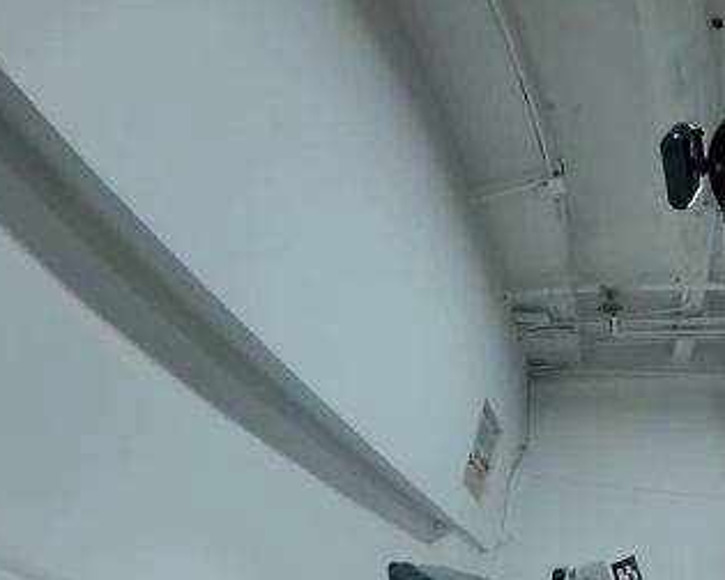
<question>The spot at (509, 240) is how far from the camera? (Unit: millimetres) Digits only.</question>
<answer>2391</answer>
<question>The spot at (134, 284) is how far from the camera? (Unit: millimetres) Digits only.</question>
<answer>814</answer>
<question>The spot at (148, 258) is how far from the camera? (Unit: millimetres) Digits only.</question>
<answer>797</answer>
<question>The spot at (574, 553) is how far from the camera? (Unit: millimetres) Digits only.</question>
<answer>1699</answer>
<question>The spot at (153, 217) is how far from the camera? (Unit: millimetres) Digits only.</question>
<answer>704</answer>
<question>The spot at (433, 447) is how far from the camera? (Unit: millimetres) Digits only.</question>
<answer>1478</answer>
